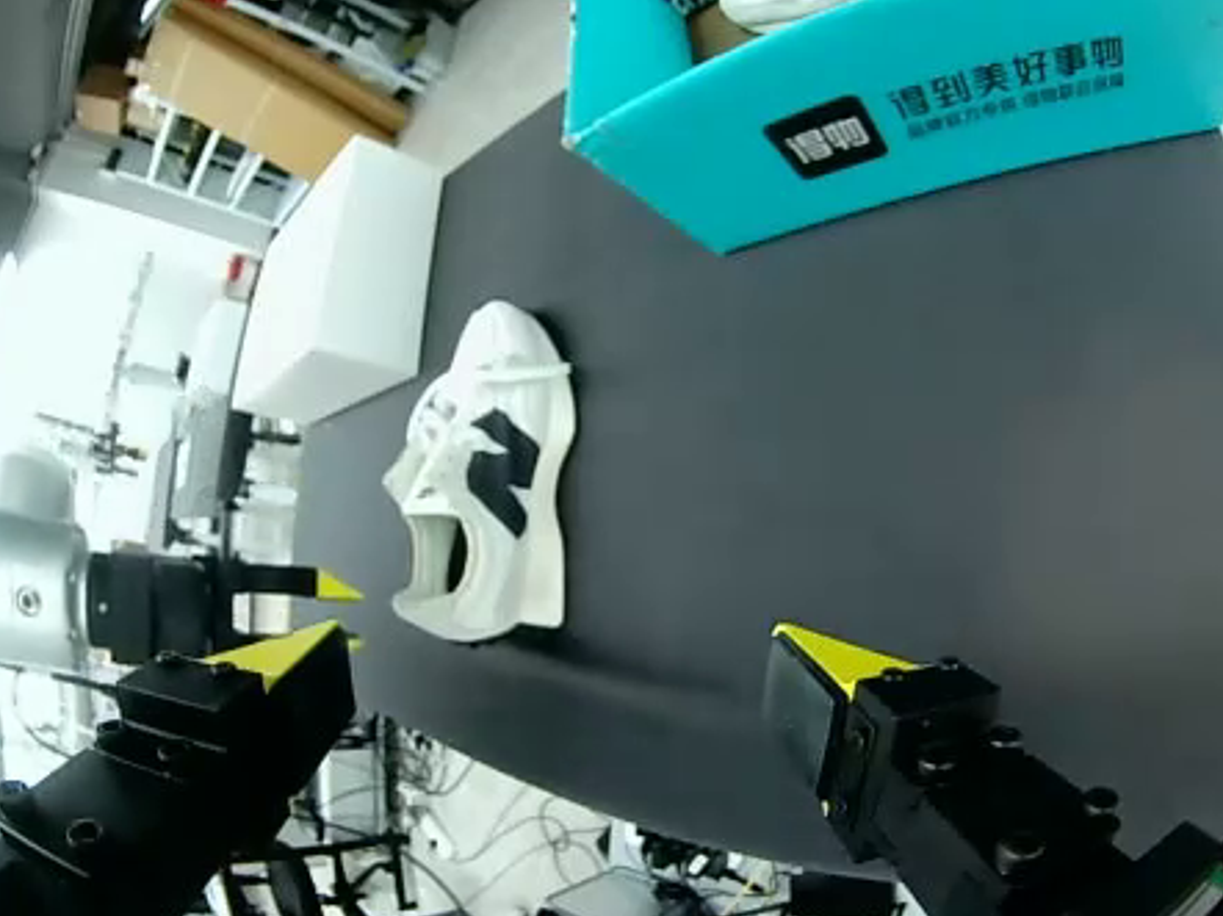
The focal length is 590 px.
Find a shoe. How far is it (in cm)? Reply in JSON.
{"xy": [469, 482], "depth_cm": 42.7}
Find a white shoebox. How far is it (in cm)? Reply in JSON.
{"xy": [333, 327], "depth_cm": 60.7}
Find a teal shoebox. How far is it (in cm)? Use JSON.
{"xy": [986, 109], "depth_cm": 20.9}
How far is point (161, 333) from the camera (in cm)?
388.3
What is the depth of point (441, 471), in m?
0.417
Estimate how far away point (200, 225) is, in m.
4.093
